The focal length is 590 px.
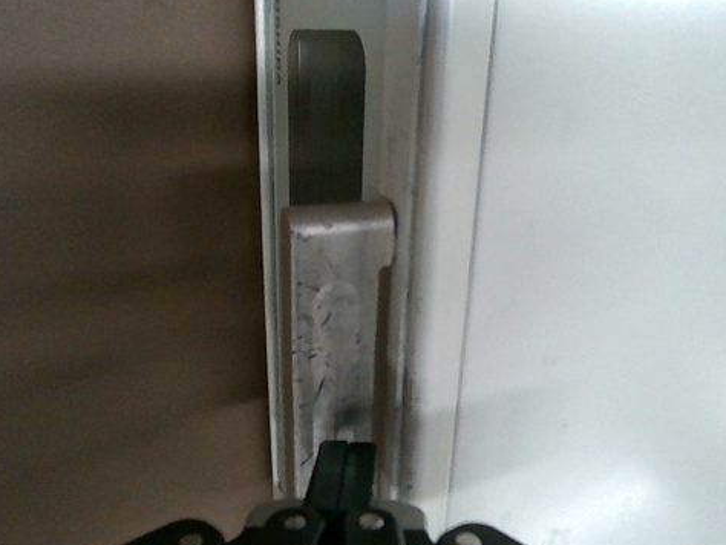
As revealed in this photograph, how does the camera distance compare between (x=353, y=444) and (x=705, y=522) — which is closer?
(x=353, y=444)

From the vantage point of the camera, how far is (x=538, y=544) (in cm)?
19.2

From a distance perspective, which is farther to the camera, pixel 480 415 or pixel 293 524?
pixel 480 415

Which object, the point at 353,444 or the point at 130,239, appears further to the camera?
the point at 130,239

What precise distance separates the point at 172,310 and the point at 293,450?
19.3 centimetres

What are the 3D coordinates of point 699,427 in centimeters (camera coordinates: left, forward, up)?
(-12.0, 20.5, -5.6)

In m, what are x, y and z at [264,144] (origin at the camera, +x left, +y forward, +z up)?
(0.047, 0.282, 0.061)

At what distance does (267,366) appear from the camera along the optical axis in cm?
36.8

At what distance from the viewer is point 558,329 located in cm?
16.0

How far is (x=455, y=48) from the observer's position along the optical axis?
0.122 meters

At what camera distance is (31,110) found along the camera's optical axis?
0.273 metres

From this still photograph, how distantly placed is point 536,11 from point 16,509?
0.368 meters

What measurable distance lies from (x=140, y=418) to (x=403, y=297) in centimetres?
25.7

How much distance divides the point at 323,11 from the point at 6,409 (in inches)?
10.50

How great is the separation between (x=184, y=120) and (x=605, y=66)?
8.72 inches

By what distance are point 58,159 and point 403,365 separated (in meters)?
0.218

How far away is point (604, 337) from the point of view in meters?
0.168

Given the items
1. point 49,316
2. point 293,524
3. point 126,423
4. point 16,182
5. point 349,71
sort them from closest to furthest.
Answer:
1. point 293,524
2. point 349,71
3. point 16,182
4. point 49,316
5. point 126,423

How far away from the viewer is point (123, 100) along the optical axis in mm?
285

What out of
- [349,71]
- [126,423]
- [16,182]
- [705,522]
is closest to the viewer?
[349,71]

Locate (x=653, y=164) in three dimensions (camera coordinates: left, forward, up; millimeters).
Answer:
(-77, 152, 29)

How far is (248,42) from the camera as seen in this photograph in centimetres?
29.7

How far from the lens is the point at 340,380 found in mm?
157
